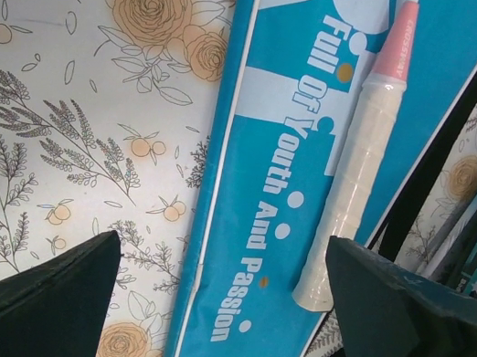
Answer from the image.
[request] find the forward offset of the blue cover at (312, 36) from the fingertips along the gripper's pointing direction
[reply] Roughly 13.9 centimeters ahead of the tips.
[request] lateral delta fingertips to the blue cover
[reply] About 5.2 centimeters right.
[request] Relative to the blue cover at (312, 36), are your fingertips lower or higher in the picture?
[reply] The fingertips are lower in the picture.
